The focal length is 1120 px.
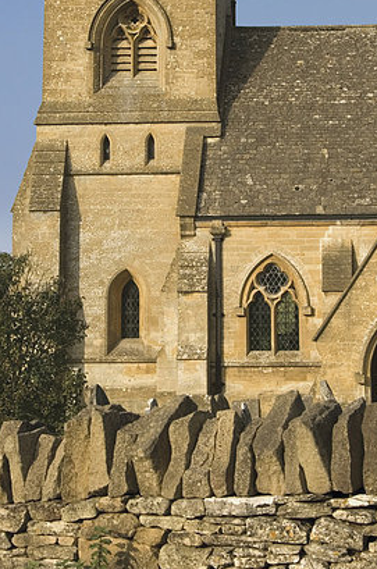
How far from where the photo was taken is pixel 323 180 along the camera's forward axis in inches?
1190

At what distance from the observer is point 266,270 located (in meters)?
30.1

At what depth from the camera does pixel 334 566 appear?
9.01 meters

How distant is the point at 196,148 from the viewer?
31090mm

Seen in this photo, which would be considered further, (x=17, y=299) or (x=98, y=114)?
(x=98, y=114)

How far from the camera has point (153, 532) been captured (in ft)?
31.0

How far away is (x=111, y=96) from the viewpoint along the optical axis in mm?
32254

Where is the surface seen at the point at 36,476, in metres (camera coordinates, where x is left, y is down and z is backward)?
(1.33, 1.69, -9.91)

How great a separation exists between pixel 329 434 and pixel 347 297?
1725 cm

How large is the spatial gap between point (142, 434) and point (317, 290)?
66.9ft

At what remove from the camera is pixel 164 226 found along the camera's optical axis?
102ft

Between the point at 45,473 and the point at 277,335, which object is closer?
the point at 45,473

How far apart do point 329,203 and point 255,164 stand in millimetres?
2449

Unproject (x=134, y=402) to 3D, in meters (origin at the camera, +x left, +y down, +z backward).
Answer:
(1.44, 3.13, -29.86)

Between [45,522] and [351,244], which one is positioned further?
[351,244]

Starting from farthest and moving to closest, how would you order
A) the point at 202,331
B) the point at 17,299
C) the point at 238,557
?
the point at 202,331 → the point at 17,299 → the point at 238,557

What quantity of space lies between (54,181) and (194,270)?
16.1 ft

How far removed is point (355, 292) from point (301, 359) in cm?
353

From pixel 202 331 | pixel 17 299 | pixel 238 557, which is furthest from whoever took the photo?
pixel 202 331

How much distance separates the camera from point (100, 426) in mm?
9788

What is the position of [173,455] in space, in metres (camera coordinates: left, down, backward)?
(0.13, 1.46, -9.62)

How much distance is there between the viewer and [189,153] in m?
31.0

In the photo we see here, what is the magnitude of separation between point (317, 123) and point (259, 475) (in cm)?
2320
